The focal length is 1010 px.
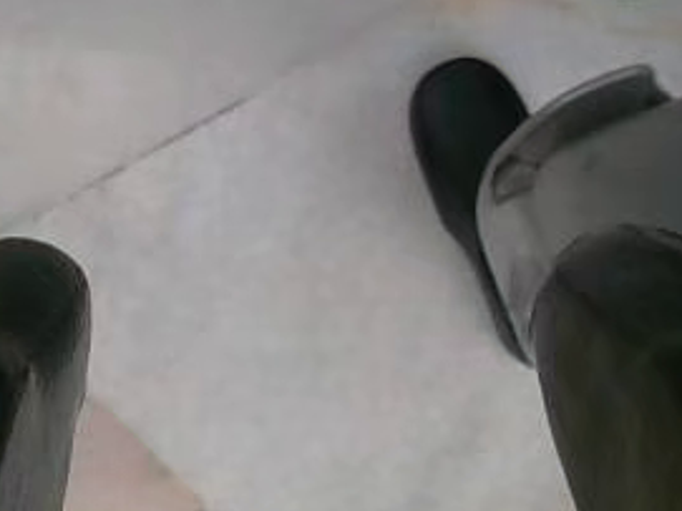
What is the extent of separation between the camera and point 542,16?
56.8 centimetres

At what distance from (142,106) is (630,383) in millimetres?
513

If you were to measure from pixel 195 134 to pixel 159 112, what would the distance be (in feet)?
0.079

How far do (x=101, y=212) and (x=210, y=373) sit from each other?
11.4 cm

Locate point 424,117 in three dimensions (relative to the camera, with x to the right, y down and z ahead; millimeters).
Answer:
(45, -77, 563)

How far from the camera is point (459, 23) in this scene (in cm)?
56.8

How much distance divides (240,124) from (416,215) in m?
0.113

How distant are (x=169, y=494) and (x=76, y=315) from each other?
527 millimetres

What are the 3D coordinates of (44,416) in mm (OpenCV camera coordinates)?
(-23, 13, 78)

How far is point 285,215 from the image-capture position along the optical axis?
1.902 feet

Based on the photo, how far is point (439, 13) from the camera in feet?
1.862

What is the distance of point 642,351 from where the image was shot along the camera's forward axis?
0.268 feet

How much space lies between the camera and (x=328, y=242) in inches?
22.93

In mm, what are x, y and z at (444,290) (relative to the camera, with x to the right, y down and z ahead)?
(58, 20, 586)

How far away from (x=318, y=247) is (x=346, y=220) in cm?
2.2

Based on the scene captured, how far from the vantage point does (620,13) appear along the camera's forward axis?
568 millimetres

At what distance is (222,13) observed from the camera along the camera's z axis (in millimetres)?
564

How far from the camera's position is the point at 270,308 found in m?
0.586
